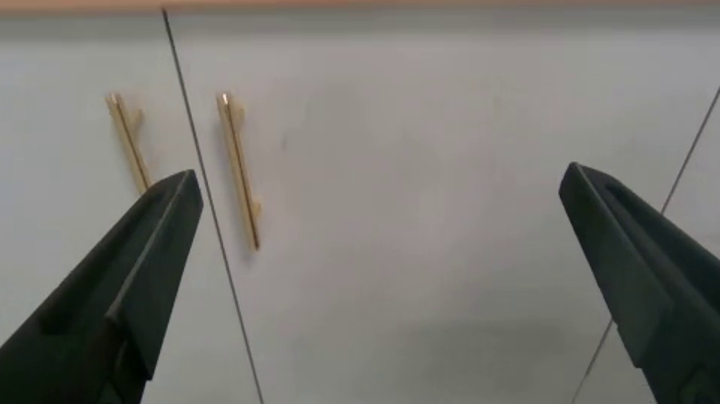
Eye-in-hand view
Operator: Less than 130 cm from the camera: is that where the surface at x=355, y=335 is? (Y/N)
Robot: Y
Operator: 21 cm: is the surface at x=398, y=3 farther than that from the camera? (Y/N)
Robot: Y
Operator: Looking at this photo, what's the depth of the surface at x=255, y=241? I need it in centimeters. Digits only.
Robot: 43.3
